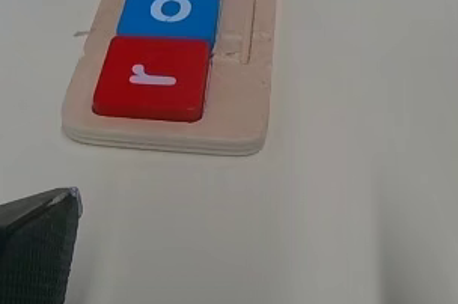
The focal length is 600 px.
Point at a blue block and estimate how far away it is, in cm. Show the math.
Pixel: (163, 8)
Edge pixels: (125, 4), (217, 14)
Apparent size = sqrt((217 - 125)**2 + (14 - 4)**2) = 93 px
Physical size ~ 3.6 cm
Distance from the camera = focal length * physical size / apparent size = 600 * 3.6 / 93 = 23.2 cm
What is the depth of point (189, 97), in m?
0.201
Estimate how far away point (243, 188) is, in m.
0.190
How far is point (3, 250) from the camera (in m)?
0.073
